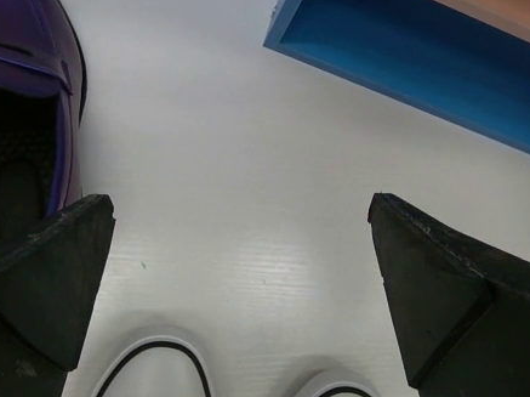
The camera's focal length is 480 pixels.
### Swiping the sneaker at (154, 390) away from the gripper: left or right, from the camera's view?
Left.

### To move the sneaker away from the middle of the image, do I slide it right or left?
Left.

